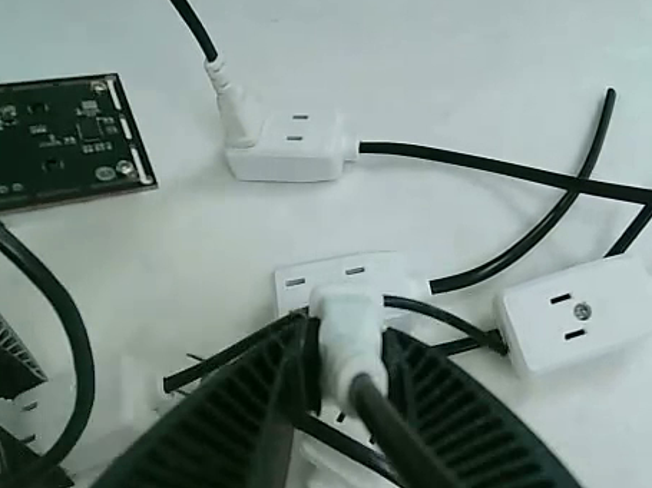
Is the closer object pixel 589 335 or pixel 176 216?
pixel 589 335

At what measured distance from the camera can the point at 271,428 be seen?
103 mm

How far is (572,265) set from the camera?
23.8 cm

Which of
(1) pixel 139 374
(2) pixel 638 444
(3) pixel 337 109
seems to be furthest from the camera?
(3) pixel 337 109

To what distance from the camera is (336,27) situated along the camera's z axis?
33.0cm

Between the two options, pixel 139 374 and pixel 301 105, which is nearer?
pixel 139 374

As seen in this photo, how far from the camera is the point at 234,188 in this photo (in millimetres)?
291

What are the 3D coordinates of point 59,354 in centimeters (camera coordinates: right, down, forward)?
(-10.6, 4.4, 26.7)

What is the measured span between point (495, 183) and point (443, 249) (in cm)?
3.7

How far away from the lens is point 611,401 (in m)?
0.21

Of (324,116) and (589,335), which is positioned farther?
(324,116)

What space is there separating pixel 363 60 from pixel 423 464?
256mm

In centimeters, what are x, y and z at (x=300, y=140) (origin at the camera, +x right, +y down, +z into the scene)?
(-1.1, -4.3, 27.1)

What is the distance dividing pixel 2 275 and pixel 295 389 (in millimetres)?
223

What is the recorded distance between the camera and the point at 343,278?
0.757ft

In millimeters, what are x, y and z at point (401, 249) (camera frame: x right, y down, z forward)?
(30, 2, 256)

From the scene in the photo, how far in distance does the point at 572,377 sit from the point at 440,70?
0.502ft

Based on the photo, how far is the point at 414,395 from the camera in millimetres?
108

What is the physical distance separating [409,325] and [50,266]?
16.2 centimetres

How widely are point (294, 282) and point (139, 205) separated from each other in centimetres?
10.3

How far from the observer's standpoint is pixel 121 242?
289mm

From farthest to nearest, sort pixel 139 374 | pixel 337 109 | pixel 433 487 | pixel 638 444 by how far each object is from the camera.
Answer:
pixel 337 109
pixel 139 374
pixel 638 444
pixel 433 487

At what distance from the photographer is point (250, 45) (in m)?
0.34
